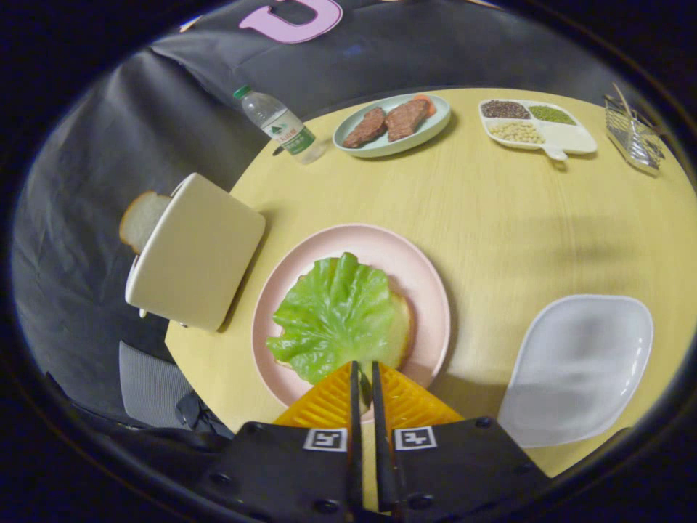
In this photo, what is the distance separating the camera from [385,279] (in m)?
0.187

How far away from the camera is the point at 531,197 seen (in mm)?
184

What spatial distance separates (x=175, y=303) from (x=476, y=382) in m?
0.363

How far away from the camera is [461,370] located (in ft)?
0.508

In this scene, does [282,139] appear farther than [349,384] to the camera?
Yes

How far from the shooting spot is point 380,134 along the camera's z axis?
1.134 feet

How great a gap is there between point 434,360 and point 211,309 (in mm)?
313

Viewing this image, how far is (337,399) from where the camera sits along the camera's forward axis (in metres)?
0.095

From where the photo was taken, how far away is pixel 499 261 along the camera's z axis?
180mm

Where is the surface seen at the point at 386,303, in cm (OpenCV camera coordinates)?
(2.8, 3.6, 17.3)

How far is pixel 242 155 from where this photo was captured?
29.37 inches

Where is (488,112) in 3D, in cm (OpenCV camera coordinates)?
(20.3, -26.4, 24.3)

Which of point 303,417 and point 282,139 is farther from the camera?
point 282,139

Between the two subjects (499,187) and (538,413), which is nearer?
(538,413)

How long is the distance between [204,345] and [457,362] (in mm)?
413

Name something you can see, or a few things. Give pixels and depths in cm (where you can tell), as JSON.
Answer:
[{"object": "water bottle", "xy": [276, 124]}, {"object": "leafy greens", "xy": [335, 313], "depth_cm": 19.0}, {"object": "table", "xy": [490, 211], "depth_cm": 20.4}]

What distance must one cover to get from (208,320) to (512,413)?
391mm

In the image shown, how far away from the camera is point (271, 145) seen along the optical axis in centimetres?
66.2
